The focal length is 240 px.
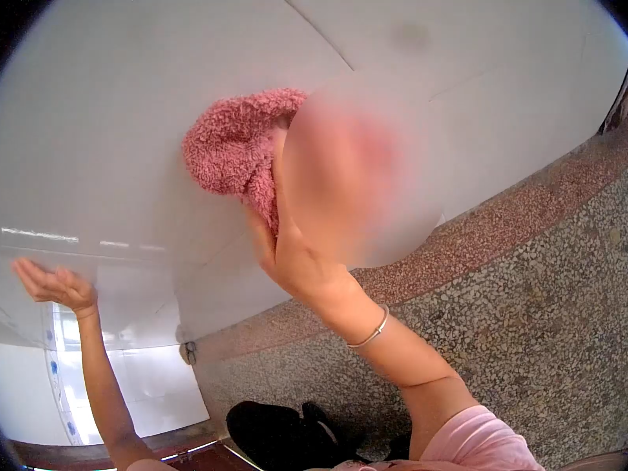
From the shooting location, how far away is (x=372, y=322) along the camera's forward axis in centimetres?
22.9

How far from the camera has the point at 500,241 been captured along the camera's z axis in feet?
1.50

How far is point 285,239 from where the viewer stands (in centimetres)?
17.4

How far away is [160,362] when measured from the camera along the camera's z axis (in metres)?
1.15

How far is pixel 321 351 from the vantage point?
70.7 centimetres

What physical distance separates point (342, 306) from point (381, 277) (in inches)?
17.74

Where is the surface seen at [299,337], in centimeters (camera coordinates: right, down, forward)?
(-5.0, 34.2, 76.3)

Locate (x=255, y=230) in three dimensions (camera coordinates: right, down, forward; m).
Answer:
(-0.045, -0.004, 0.182)

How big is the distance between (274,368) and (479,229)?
0.83m

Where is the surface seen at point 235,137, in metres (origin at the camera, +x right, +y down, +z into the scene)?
(-0.046, -0.058, 0.129)

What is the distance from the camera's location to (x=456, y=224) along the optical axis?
530 millimetres

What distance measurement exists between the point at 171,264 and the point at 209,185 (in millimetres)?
1389

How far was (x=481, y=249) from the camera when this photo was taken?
0.48 meters

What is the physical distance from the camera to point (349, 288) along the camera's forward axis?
223 mm

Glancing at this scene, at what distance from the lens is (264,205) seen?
16.2cm
